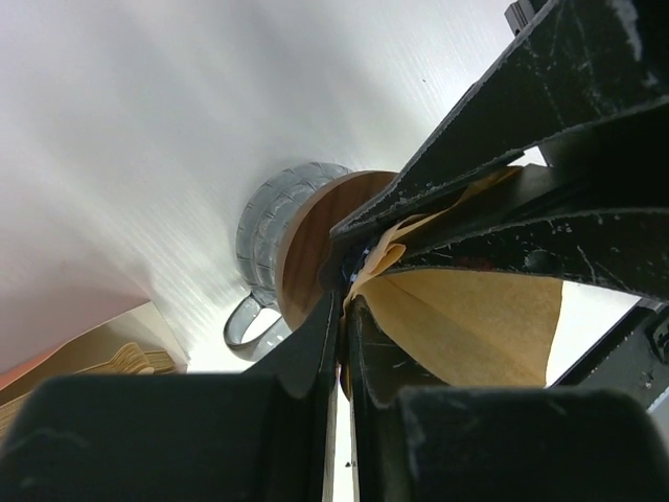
> For this image, determine the depth of the point at column 90, row 304. (in cm)
Somewhere near 25.5 centimetres.
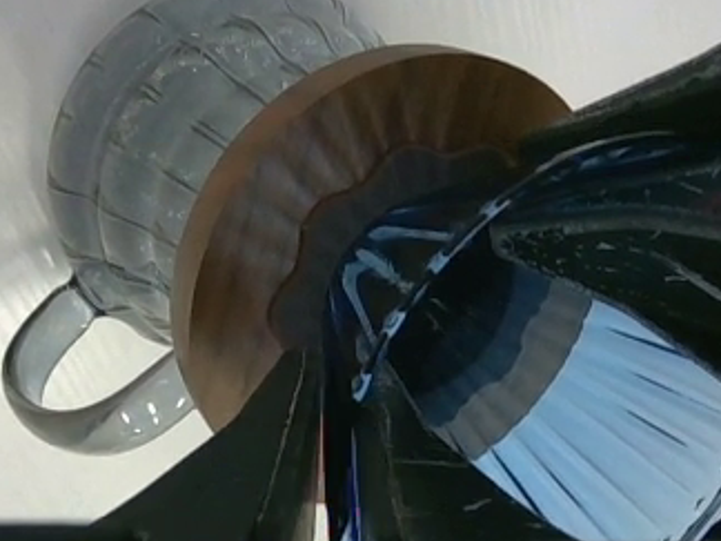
> For this image, determine the depth of the point at column 379, row 375. (in cm)
Somewhere near 12.8 centimetres.
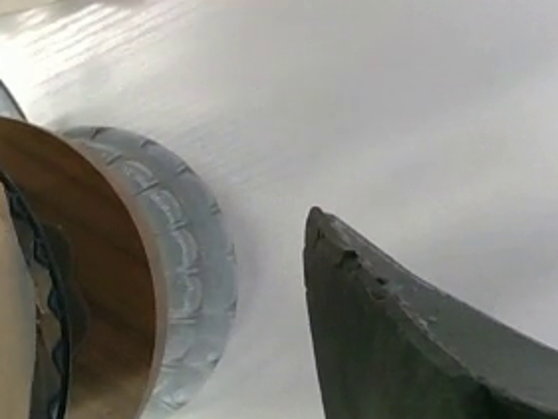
> For this image, determine the depth of the point at column 34, row 104. (in cm)
Somewhere near 29.8 centimetres.
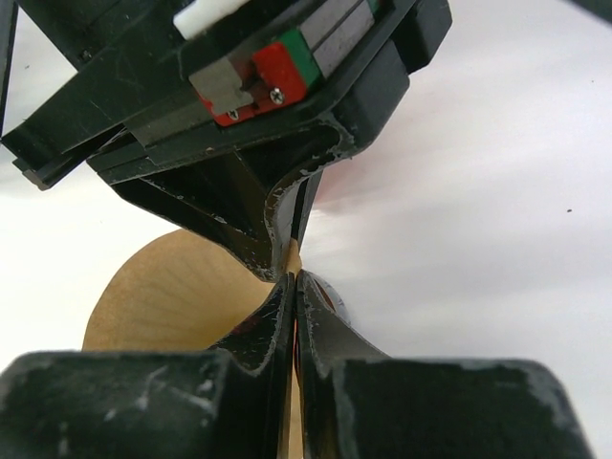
> For this image, determine the depth of the point at column 290, row 203. (in cm)
Somewhere near 10.8 centimetres.
